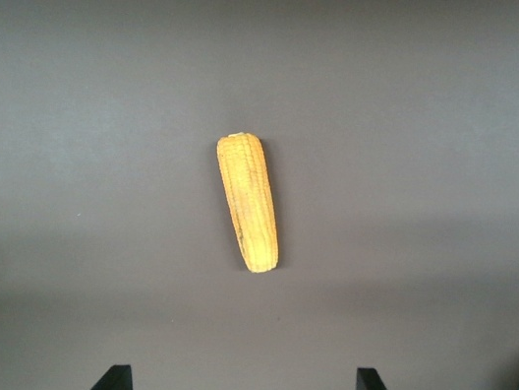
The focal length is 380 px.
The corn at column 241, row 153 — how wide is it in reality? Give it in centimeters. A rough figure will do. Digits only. 5
